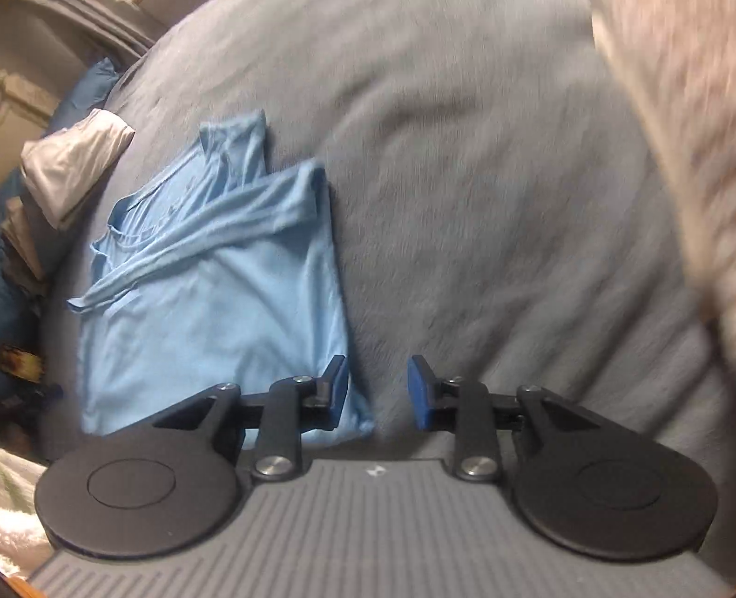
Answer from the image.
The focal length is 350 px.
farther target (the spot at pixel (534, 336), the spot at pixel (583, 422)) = spot at pixel (534, 336)
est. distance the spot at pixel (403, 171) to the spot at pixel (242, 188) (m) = 0.127
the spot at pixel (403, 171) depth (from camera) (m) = 0.204
